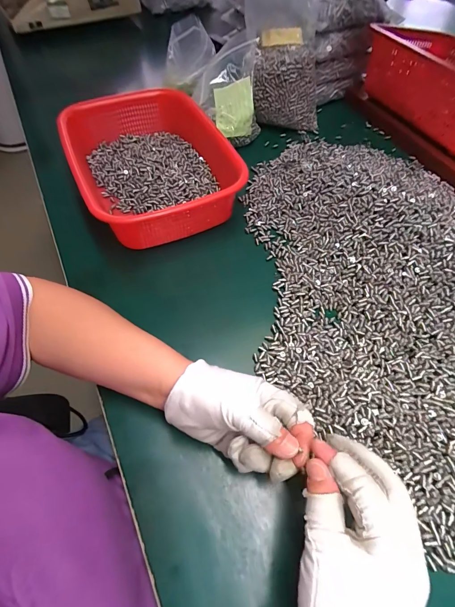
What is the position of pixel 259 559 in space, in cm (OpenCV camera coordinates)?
(2.5, 20.4, 24.9)

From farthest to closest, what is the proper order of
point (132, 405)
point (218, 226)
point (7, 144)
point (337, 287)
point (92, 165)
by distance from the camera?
point (7, 144) → point (92, 165) → point (218, 226) → point (337, 287) → point (132, 405)

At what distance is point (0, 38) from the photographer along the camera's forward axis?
0.829m

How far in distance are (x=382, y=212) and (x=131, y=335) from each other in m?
0.336

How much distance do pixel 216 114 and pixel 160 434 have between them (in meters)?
0.479

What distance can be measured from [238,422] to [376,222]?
1.009ft

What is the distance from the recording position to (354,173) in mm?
437

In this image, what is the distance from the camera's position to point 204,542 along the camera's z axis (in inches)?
10.02

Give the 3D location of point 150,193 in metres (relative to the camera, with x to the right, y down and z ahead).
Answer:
(-0.109, -0.156, 0.442)

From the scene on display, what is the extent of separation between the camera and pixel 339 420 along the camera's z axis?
0.290 m

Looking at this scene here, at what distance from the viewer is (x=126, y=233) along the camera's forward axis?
36.7cm

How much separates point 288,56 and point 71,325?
0.514 m

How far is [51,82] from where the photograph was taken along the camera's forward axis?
0.845 metres

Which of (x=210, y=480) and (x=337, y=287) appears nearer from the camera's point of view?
(x=210, y=480)

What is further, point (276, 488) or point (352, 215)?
point (352, 215)

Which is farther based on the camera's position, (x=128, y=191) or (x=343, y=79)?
(x=343, y=79)

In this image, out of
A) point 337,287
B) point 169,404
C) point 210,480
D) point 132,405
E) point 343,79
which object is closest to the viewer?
point 169,404

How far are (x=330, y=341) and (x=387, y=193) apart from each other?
215mm

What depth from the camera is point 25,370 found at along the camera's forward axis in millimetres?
297

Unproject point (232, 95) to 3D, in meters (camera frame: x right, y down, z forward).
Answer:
(0.008, -0.338, 0.507)

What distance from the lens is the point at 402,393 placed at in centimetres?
30.8

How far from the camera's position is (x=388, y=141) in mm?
572

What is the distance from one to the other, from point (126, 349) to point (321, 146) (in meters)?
0.479
